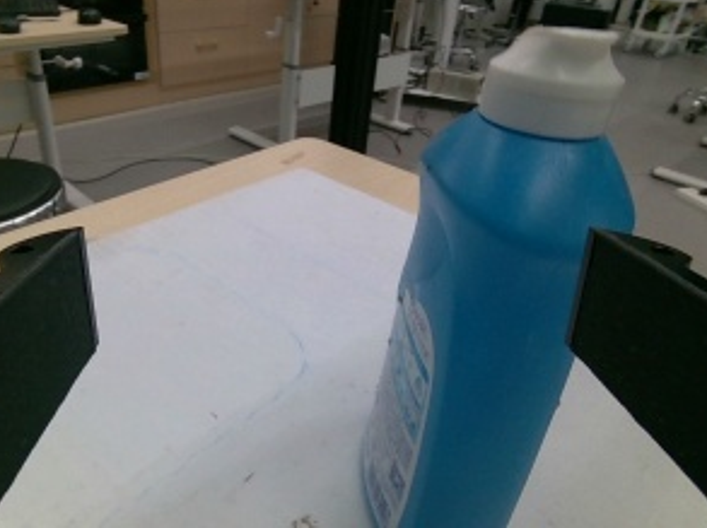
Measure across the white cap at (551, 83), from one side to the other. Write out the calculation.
Physical size ~ 2.6 cm
Edge pixels: (546, 136), (557, 28)
Apparent size = sqrt((557 - 546)**2 + (136 - 28)**2) = 109 px
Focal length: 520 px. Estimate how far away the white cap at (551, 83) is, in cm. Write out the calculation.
Depth = focal length * physical size / apparent size = 520 * 2.6 / 109 = 12.4 cm
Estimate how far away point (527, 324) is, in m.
0.138
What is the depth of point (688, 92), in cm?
264.2
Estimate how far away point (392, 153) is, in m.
1.950
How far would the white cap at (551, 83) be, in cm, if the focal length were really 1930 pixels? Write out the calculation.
Depth = focal length * physical size / apparent size = 1930 * 2.6 / 109 = 46.0 cm
